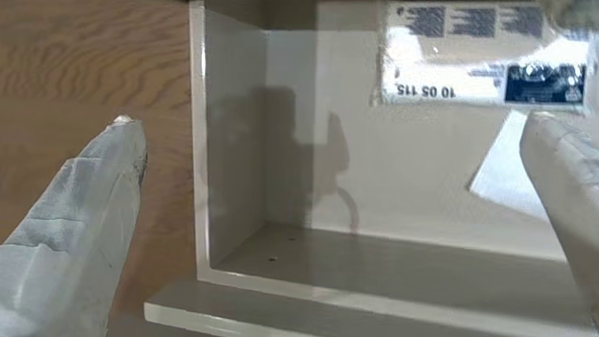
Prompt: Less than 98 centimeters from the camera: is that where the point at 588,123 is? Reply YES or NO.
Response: YES

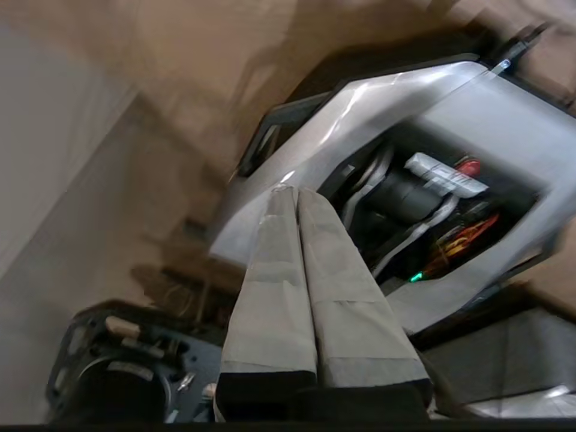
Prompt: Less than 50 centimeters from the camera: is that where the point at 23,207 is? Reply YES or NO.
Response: NO

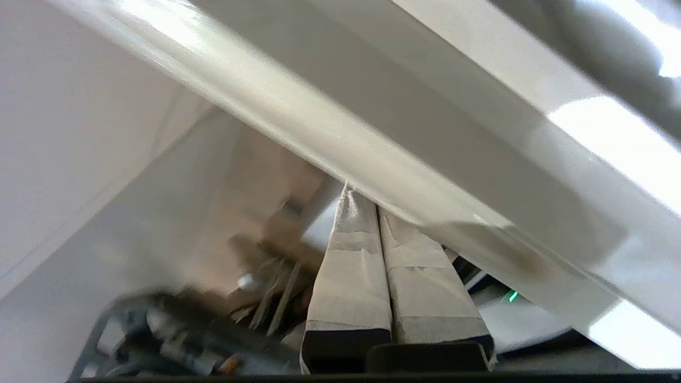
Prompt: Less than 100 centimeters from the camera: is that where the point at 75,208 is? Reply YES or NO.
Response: YES

